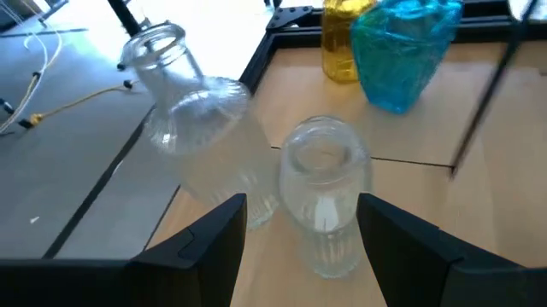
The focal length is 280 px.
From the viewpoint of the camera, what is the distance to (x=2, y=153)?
1940mm

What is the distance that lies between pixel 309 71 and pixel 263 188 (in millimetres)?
215

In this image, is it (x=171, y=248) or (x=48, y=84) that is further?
(x=48, y=84)

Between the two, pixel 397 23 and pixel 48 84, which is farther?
pixel 48 84

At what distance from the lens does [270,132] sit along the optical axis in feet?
0.989

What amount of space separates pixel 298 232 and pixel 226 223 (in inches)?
4.28

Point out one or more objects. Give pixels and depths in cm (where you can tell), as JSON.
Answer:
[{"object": "yellow vase", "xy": [342, 38], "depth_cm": 28.7}, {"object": "upright clear vase", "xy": [325, 200]}, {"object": "teal vase", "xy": [402, 46], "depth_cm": 22.2}]

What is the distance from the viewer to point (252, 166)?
16.5cm

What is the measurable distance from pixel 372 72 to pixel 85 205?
5.469 feet

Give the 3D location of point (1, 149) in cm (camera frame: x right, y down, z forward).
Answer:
(-197.6, -5.1, 197.3)

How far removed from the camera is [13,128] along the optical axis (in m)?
2.111

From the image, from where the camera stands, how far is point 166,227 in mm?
207

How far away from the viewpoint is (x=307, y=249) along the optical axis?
0.562ft

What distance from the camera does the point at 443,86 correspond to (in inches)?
11.24

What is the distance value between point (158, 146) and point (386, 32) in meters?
0.196

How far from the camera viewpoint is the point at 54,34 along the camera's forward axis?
314.0cm

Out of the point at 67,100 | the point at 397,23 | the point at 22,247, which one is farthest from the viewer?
the point at 67,100

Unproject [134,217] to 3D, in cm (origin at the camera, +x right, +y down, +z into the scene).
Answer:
(-68.8, 29.4, 133.9)
